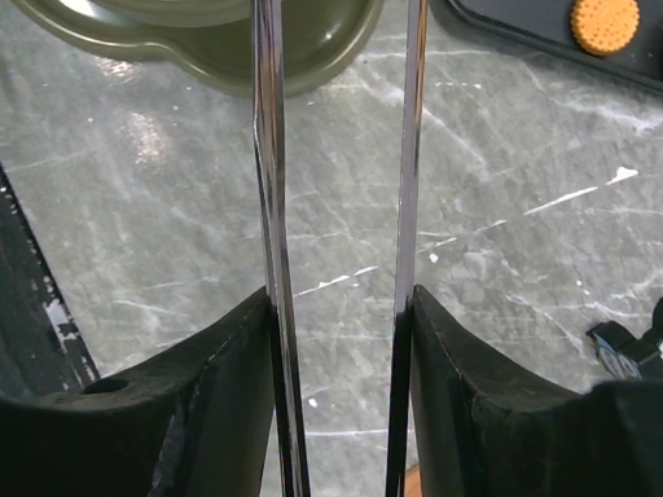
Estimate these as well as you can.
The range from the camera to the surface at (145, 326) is 37 centimeters.
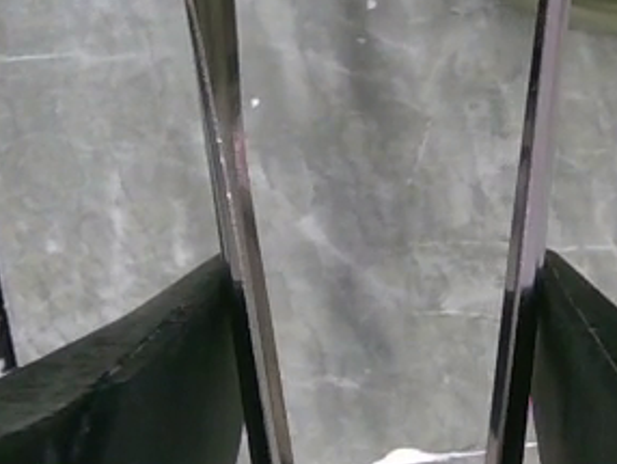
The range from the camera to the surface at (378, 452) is 29 centimeters.
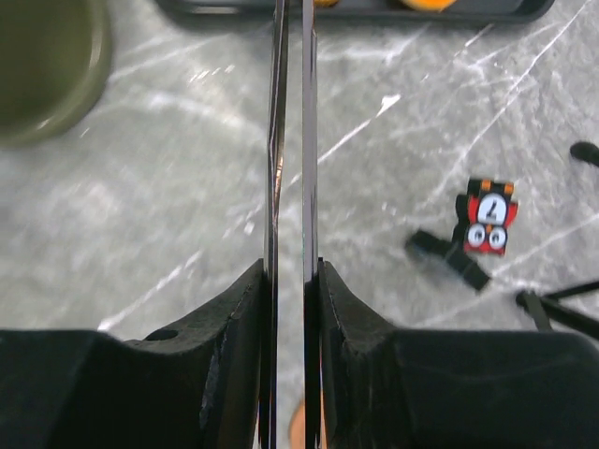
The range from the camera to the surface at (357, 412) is 6 centimeters.
